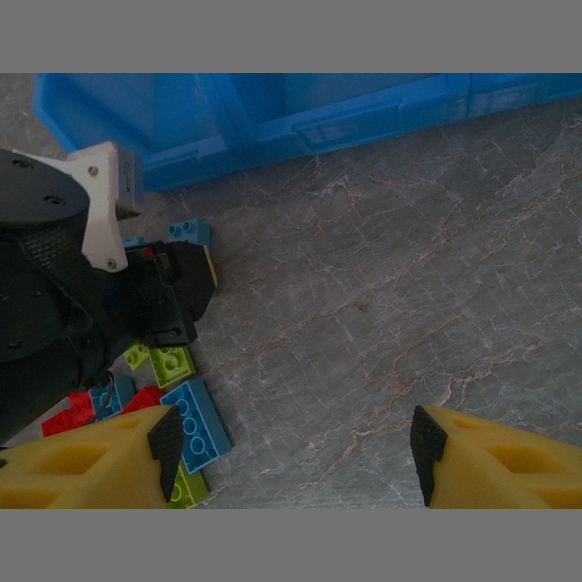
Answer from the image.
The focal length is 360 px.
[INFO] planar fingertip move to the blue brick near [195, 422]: Left: 7.8cm and down: 14.3cm
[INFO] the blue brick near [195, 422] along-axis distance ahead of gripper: 13.4cm
